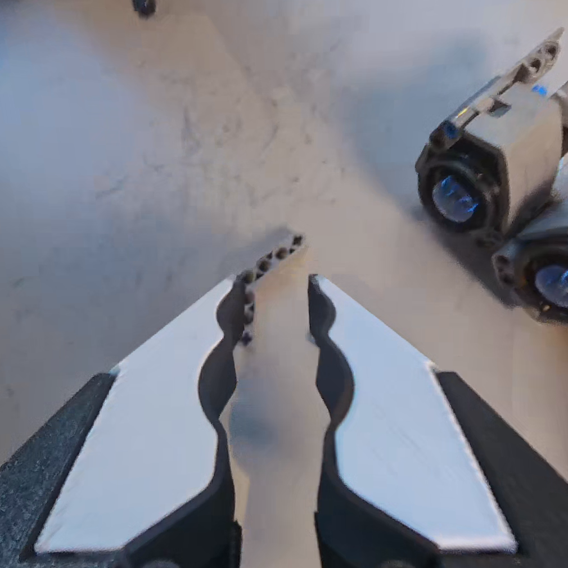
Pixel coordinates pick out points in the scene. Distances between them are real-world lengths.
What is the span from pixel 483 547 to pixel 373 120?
169mm

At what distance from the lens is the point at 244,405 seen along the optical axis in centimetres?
17.5

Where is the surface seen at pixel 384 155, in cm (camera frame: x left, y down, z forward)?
(-4.1, -5.1, 19.0)

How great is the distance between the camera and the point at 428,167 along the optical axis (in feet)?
0.51

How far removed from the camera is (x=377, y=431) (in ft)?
0.26

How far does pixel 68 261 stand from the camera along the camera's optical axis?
0.658ft

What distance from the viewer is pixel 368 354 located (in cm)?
9.9

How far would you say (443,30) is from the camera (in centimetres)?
19.8

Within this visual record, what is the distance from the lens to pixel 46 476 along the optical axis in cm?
6.9

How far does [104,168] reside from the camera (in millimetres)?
208

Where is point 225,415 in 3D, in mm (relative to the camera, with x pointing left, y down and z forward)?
(23, 53, 175)

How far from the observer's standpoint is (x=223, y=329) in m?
0.11

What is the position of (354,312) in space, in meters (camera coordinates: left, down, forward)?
(-0.018, 0.008, 0.114)
